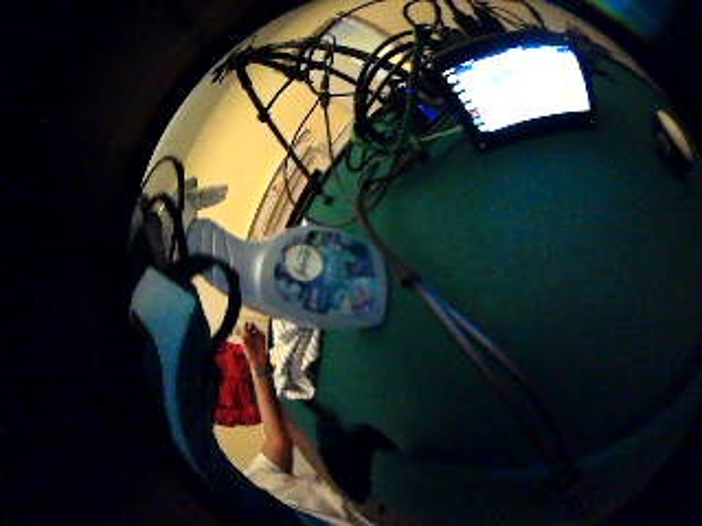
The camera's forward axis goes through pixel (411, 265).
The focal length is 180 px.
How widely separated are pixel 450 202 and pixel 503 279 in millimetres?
89

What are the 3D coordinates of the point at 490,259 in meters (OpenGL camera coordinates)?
(0.054, 0.004, -0.117)

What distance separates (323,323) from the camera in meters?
0.14

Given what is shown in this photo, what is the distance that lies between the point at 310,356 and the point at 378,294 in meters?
0.22

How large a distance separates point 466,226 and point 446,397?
0.13m

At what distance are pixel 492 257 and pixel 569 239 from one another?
2.15 inches

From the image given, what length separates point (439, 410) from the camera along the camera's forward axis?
10.4 cm

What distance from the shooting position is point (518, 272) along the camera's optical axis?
3.95 inches

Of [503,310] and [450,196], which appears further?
[450,196]

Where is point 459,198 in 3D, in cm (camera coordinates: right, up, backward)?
(4.3, 6.1, -15.3)

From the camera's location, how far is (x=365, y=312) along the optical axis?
0.16m

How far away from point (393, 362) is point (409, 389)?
30mm

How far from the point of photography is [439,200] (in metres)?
0.17

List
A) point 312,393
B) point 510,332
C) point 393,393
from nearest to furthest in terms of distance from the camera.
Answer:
point 510,332 < point 393,393 < point 312,393

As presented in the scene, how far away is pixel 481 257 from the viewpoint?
0.402ft

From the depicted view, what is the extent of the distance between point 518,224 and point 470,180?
0.223ft

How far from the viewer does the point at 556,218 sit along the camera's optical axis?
8.9cm

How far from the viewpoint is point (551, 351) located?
0.07 meters

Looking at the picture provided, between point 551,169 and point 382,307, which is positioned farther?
point 382,307

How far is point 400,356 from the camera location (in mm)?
148

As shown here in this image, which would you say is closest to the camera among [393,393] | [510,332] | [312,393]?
[510,332]

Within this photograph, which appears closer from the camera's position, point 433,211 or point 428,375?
point 428,375

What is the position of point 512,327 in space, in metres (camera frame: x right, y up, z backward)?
(0.061, -0.038, -0.093)
